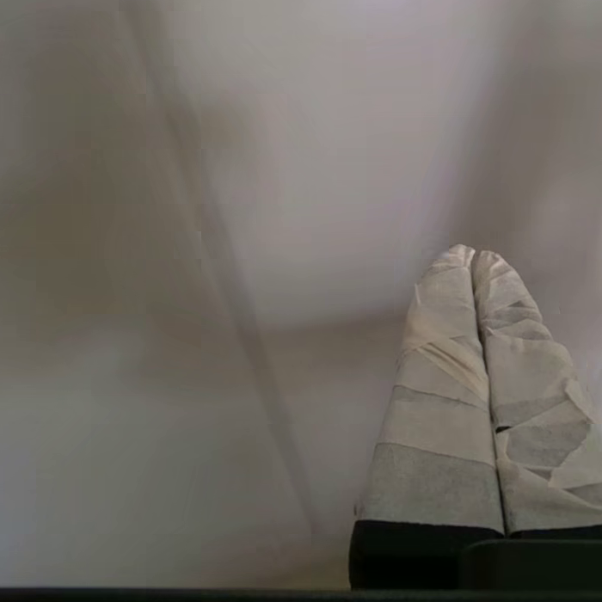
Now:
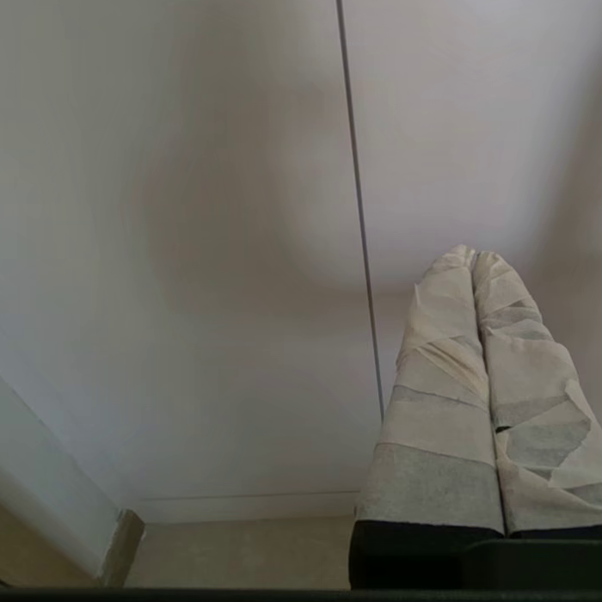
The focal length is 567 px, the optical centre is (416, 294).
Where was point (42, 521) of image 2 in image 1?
out of view
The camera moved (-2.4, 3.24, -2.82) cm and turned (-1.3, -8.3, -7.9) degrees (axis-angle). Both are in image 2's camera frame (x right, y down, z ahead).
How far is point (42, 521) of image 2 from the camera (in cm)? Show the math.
In image 1: out of view, so can't triangulate
Depth ≈ 81.0 cm
